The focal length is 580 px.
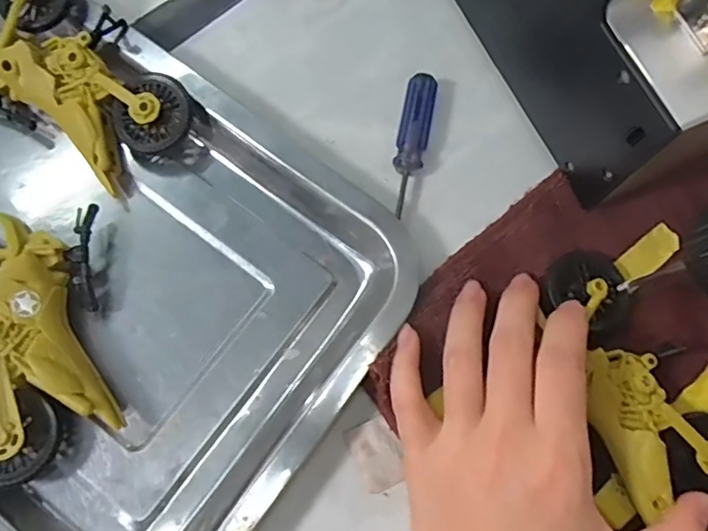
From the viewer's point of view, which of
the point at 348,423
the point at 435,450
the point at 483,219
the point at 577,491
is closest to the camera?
the point at 577,491

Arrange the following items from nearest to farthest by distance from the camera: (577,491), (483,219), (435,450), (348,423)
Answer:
(577,491), (435,450), (348,423), (483,219)

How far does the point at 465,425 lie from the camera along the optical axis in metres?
0.231

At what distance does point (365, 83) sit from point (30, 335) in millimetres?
199

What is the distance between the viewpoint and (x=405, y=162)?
28.7 cm

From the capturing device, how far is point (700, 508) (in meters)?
0.232

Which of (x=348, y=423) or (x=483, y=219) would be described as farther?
(x=483, y=219)

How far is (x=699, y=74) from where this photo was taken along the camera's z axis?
22.5cm

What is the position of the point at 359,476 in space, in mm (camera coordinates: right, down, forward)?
(2, 92, 254)

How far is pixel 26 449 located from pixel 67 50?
17.9 centimetres

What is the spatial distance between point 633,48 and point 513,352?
4.95 inches

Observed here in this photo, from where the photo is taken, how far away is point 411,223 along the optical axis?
290 millimetres

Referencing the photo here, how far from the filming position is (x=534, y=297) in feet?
0.855

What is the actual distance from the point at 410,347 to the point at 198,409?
0.314 ft

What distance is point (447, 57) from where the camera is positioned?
12.13 inches

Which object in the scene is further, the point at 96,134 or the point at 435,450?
the point at 96,134

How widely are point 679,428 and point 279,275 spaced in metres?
0.186

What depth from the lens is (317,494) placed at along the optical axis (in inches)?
9.82

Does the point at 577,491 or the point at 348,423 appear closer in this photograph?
the point at 577,491

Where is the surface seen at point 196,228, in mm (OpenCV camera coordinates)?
(-75, -18, 278)

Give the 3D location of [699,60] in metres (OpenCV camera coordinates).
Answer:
(0.132, -0.078, 0.226)

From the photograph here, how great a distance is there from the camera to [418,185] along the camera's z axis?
29.5cm

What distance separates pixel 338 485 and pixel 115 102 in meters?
0.202
